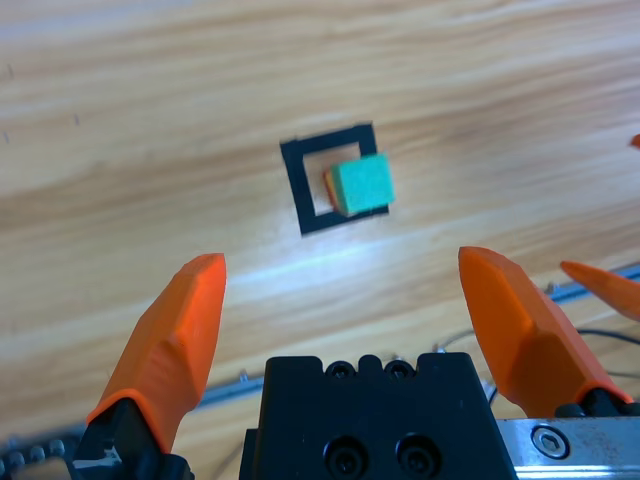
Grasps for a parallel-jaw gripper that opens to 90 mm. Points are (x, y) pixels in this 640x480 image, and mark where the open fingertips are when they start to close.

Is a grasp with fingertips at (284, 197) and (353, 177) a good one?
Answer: No

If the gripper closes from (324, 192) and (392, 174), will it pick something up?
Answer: Yes

